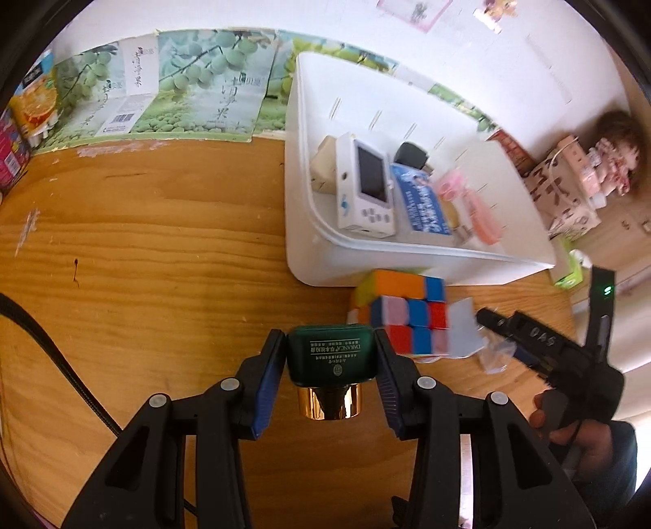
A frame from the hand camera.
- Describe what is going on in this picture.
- A black gripper holds a small dark bottle over a wooden table. Beyond it are a multicoloured puzzle cube and an open storage container with assorted small items inside, while leafy printed paper lies along the far edge. On the right, a person's hand holds a black device.
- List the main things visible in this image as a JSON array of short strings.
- ["black gripper", "small bottle", "puzzle cube", "plastic bin", "handheld device with a screen", "leaf-print paper", "wooden table", "doll", "person's hand", "black cable"]
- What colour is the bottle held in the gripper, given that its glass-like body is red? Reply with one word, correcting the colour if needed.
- Green
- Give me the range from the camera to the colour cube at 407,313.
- 14.5cm
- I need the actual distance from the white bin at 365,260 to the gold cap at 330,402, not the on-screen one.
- 7.5cm
